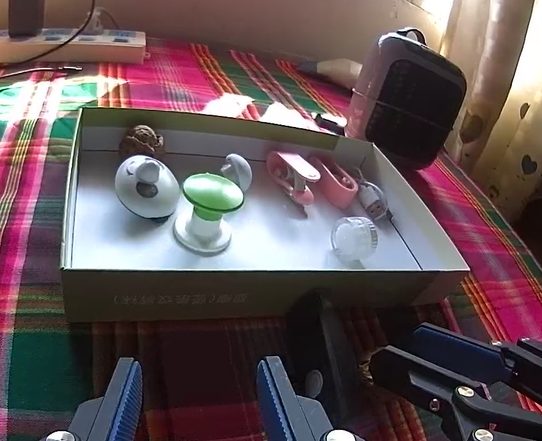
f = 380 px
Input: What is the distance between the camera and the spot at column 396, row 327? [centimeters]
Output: 21.6cm, roughly.
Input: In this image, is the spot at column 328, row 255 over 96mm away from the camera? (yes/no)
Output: yes
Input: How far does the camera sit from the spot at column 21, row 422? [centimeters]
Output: I'd estimate 10.5cm.
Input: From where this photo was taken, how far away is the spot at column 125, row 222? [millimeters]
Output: Close to 200mm.
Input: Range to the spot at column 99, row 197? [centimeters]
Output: That's 20.8cm.
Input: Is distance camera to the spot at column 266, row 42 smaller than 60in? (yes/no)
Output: yes
